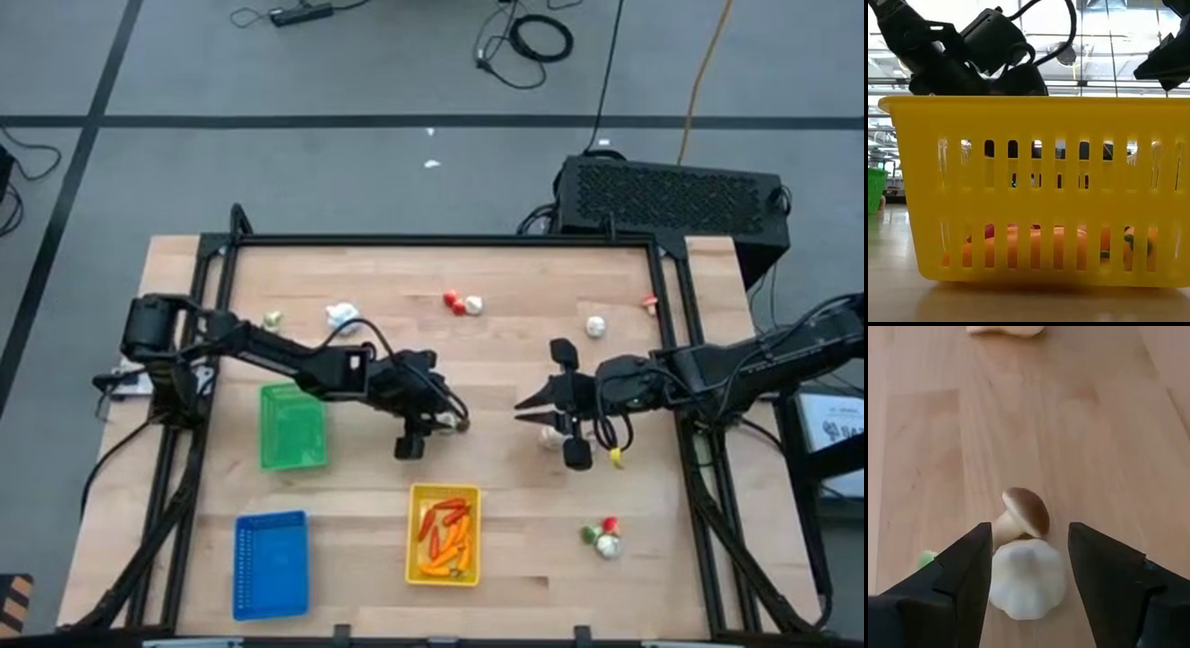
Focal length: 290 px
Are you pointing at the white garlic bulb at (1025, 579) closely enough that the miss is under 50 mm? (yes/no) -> yes
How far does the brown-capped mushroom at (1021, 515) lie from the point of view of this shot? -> It's about 135 mm away.
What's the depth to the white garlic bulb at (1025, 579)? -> Roughly 128 mm from the viewpoint.
